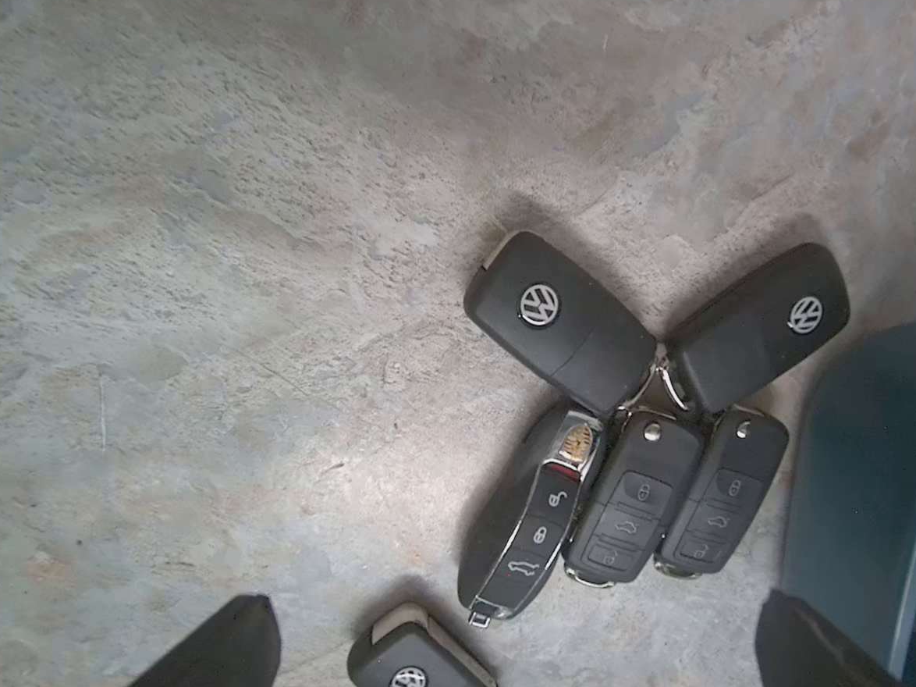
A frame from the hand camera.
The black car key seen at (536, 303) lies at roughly 15.6 cm from the camera.
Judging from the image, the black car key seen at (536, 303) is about 6.3 cm long.
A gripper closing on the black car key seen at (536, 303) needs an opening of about 3.2 cm.
